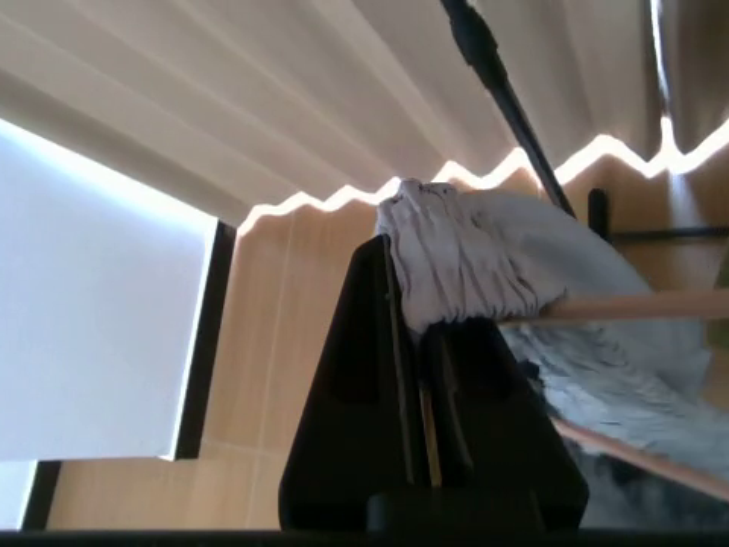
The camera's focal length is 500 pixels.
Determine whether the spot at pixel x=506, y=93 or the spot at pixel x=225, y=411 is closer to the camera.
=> the spot at pixel x=506, y=93
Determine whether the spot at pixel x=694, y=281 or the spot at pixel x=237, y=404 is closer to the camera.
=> the spot at pixel x=694, y=281
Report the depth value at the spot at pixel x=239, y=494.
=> 5.1ft
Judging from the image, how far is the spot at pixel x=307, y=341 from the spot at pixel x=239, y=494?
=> 1.8ft
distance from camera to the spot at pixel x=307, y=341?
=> 5.0ft
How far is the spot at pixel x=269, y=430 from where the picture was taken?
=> 5.1ft
